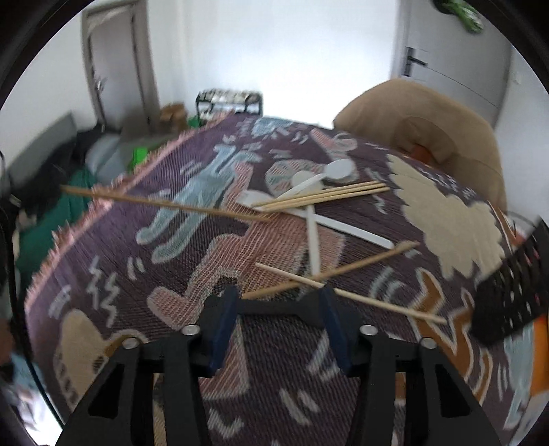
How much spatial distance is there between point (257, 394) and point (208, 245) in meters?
0.144

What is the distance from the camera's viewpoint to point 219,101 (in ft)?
5.055

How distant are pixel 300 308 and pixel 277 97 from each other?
72.62 inches

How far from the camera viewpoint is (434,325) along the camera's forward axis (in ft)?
0.479

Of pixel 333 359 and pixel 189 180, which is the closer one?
pixel 333 359

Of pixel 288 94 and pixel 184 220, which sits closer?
pixel 184 220

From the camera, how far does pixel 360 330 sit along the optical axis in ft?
0.245

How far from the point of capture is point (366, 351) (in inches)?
2.59

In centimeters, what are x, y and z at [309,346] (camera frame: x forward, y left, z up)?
(14.4, -2.4, -8.4)

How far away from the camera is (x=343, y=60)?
1.058 m

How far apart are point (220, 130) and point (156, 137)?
2.462m

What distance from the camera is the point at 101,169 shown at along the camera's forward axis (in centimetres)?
100.2

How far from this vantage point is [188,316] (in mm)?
155

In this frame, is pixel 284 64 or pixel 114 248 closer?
pixel 114 248

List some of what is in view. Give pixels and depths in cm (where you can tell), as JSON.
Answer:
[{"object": "black utensil", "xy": [275, 306], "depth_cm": 16.3}, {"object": "wooden chopstick", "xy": [165, 202], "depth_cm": 24.1}, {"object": "black slotted holder", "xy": [515, 285]}]

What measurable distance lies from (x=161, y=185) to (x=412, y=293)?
34.2 cm

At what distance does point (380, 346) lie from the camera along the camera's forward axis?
63mm

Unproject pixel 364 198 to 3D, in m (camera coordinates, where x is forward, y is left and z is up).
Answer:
(0.256, -0.112, 0.049)
